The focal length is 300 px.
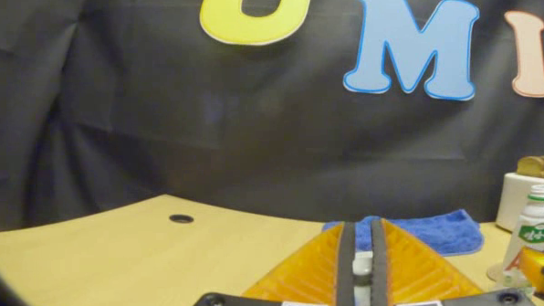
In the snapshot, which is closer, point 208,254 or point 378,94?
point 208,254

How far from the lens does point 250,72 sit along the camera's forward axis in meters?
0.728

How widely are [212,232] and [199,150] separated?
26.5 cm

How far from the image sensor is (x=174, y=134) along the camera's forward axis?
2.682 feet

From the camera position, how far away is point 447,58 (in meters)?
0.613

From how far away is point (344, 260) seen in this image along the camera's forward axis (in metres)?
0.088

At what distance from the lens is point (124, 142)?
2.842 feet

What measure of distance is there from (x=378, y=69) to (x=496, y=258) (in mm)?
571

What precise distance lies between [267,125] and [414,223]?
449 millimetres

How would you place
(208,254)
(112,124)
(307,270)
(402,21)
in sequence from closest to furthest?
(307,270) < (208,254) < (402,21) < (112,124)

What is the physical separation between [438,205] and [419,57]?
0.452 metres

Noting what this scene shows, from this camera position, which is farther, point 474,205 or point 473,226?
point 474,205

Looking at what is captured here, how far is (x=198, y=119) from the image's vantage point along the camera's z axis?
787 millimetres

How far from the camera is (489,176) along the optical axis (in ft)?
2.080

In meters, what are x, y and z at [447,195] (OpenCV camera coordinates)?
(0.443, 0.148, 0.672)

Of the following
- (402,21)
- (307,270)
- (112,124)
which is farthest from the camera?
(112,124)

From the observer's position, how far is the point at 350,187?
72.9 cm

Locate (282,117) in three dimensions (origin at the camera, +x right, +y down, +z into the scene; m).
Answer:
(0.025, -0.099, 0.730)

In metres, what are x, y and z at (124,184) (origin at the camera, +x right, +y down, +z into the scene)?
(-0.515, 0.147, 0.914)

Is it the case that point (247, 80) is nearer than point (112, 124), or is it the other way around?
point (247, 80)

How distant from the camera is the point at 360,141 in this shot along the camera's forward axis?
0.696m

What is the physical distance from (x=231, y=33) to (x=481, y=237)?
83.1 centimetres

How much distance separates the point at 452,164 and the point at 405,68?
1.020 feet
